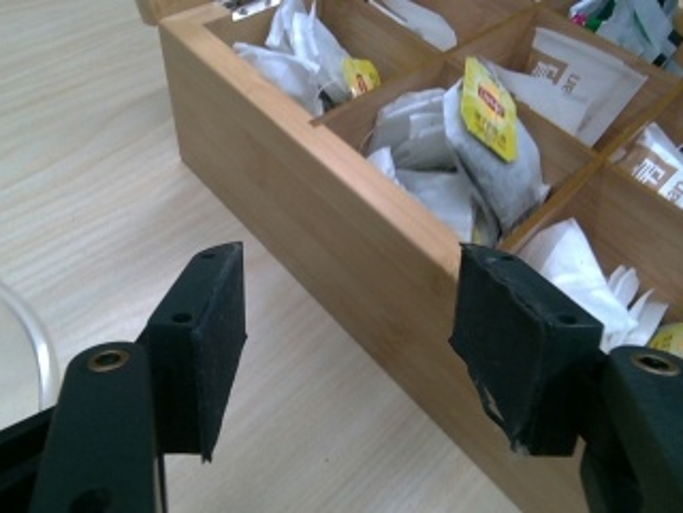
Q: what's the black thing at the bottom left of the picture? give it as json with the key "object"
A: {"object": "gripper finger"}
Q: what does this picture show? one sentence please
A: a black two-fingered gripper is over a light wood-grain surface next to a wooden box divided into compartments holding tea bags and packets.
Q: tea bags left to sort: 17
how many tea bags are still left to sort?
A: 17 tea bags
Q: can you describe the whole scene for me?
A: an open wooden box with several compartments sits on a pale wood-grain surface, filled with white tea bags, some with yellow tags, and paper packets. two black gripper fingers reach in from the bottom, one of them in front of the box's side. part of a clear, rounded rim shows at the left edge.
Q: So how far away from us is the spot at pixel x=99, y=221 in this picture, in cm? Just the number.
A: 20.6
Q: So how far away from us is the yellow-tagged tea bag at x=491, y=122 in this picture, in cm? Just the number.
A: 15.5
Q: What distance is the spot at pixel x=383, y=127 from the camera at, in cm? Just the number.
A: 17.4
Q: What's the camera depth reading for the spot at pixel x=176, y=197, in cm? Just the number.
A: 22.1
